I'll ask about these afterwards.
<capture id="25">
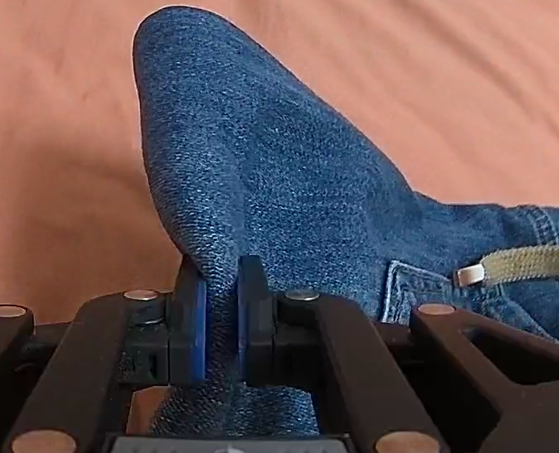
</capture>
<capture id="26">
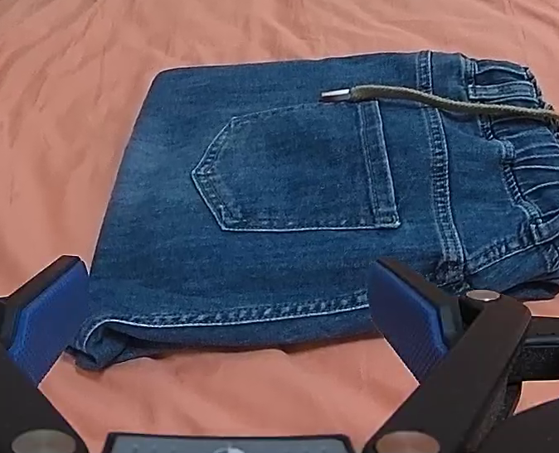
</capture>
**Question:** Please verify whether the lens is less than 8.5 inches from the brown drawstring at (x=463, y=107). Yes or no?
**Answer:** no

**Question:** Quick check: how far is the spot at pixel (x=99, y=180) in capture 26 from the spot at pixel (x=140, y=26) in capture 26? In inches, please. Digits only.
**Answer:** 9.3

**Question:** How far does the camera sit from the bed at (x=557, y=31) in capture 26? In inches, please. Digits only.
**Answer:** 21.6

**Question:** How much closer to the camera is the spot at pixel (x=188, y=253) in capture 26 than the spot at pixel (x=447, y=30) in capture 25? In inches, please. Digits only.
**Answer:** 2.7

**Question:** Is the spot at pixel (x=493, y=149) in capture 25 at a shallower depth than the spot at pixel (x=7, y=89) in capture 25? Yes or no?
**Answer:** no

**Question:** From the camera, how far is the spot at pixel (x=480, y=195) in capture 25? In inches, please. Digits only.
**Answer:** 15.4

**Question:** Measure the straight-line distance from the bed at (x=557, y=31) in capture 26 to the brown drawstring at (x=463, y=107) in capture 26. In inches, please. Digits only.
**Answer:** 8.9

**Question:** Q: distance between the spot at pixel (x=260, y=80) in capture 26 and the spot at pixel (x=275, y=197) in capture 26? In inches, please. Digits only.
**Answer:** 5.0

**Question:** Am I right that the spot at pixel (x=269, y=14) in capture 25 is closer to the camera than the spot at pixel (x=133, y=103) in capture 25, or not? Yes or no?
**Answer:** no

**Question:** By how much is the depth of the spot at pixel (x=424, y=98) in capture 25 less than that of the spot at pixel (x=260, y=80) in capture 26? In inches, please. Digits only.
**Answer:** 2.7

